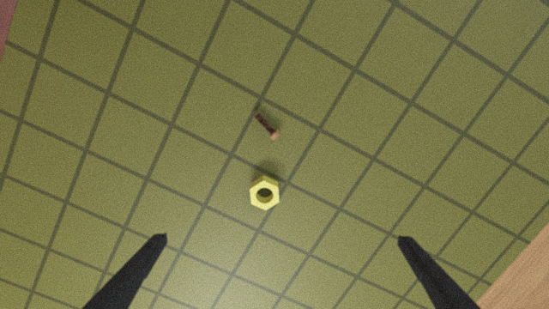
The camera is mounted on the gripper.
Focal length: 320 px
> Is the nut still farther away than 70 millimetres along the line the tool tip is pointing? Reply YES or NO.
YES
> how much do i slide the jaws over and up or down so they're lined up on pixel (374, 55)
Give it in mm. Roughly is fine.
right 78 millimetres, then up 59 millimetres
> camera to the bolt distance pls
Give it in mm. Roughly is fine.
~278 millimetres
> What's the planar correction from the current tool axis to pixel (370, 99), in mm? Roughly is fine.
right 77 millimetres, then up 22 millimetres
